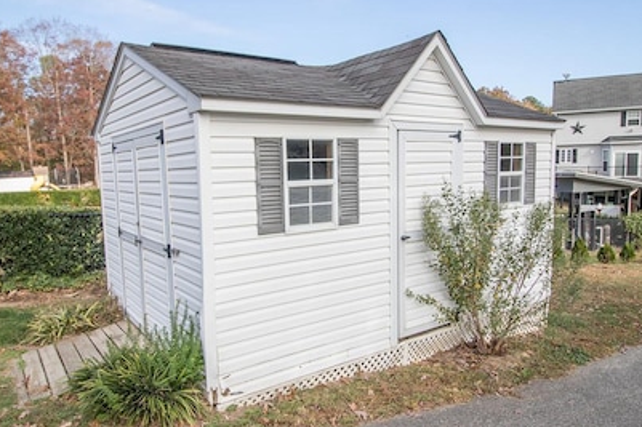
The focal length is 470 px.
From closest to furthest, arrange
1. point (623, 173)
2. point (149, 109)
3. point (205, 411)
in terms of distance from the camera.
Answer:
point (205, 411) → point (149, 109) → point (623, 173)

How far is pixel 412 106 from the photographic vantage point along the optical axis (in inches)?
238

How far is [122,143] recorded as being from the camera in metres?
6.88

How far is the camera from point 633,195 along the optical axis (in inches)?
1135

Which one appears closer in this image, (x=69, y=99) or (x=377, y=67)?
(x=377, y=67)

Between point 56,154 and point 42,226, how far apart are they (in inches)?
1167

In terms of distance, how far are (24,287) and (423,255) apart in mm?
8228

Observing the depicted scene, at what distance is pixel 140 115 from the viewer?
6.05 meters

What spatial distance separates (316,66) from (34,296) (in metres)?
7.06

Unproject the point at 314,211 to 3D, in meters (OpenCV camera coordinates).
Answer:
(-0.07, -0.01, 5.27)

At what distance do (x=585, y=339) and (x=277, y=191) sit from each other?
218 inches

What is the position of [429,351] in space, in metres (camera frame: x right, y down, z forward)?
(1.50, 1.90, 6.42)

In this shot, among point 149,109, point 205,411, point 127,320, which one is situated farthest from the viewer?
point 127,320

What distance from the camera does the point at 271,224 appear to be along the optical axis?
194 inches

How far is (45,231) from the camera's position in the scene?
32.2 feet

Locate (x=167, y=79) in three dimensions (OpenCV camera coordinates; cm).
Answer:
(-158, -138, 488)

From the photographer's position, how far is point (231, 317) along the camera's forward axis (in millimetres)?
4739

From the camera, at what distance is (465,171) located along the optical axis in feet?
21.9

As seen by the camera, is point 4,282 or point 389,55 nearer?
point 389,55

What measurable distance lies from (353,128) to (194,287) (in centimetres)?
251

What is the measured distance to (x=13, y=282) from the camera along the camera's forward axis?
9565 mm

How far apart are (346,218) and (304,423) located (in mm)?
2253

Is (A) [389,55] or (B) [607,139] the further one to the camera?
(B) [607,139]
